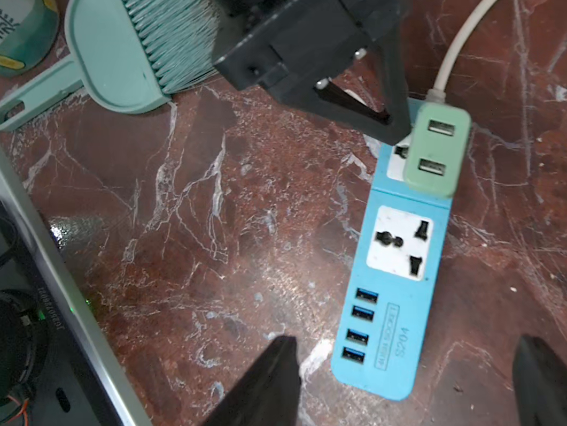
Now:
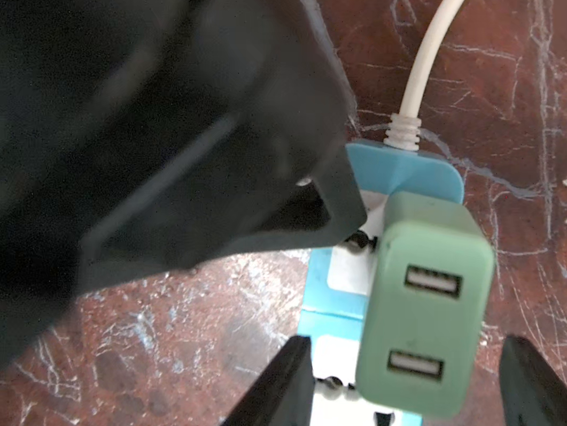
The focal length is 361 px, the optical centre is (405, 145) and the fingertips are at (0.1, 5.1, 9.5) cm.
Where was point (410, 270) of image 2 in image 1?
[430, 123]
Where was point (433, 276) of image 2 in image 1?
[442, 128]
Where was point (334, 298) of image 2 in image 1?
[390, 184]
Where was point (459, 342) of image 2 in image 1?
[453, 157]
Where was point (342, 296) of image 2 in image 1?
[395, 182]
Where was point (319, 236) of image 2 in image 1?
[385, 132]
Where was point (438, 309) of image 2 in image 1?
[443, 140]
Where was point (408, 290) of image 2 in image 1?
[429, 132]
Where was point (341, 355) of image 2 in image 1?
[392, 218]
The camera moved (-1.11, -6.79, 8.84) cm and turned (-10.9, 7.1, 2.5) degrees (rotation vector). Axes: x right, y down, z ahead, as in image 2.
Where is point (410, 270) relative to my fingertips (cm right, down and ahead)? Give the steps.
Match in image 1: (430, 123)
Lens distortion: small
With the camera's turn undone = (430, 123) rotated by (10.9, -7.1, -2.5) degrees = (383, 52)
Parallax in y = 52 - 270 = -218 px
Pixels from centre = 52 - 145 = -93 px
Depth = (focal length · move down - pixels from centre · move ahead) / parallax = (361 · (-6.79) - (-93) · 8.84) / (-218) = (-2451.19 - (-822.12)) / (-218) = -1629.07 / (-218) = 7.5 cm
Right of the camera ≈ 0.1 cm
Down from the camera ≈ 2.4 cm
Offset = (right, down, depth) - fingertips = (0.1, 2.4, 7.5) - (0.1, 5.1, 9.5) = (0.0, -2.7, -2.0) cm
Would the fingertips close on that exact spot? no
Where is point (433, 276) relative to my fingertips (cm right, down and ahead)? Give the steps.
Match in image 1: (442, 128)
Lens distortion: small
With the camera's turn undone = (442, 128) rotated by (10.9, -7.1, -2.5) degrees = (395, 57)
Parallax in y = 57 - 276 = -219 px
Pixels from centre = 57 - 145 = -88 px
Depth = (focal length · move down - pixels from centre · move ahead) / parallax = (361 · (-6.79) - (-88) · 8.84) / (-219) = (-2451.19 - (-777.92)) / (-219) = -1673.27 / (-219) = 7.6 cm
Right of the camera ≈ 0.6 cm
Down from the camera ≈ 2.6 cm
Offset = (right, down, depth) - fingertips = (0.6, 2.6, 7.6) - (0.1, 5.1, 9.5) = (0.5, -2.5, -1.9) cm
Would the fingertips close on that exact spot? no
